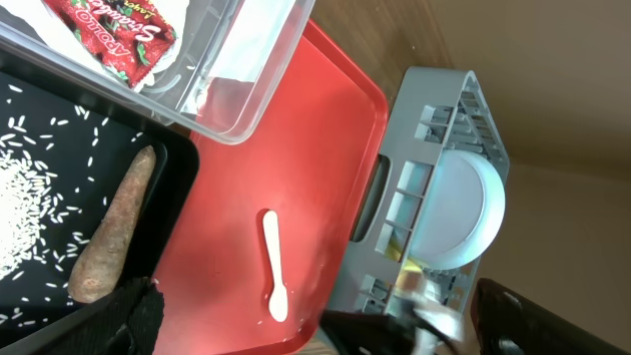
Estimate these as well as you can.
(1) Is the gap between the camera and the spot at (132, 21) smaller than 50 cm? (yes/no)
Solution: yes
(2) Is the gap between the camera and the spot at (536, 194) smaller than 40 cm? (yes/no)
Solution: no
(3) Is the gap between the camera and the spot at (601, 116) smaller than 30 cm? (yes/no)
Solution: no
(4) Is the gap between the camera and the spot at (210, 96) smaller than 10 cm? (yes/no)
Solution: no
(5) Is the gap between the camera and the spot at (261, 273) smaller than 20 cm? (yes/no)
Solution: no
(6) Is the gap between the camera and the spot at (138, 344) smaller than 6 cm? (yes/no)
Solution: no
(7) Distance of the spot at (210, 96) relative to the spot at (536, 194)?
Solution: 96.9 cm
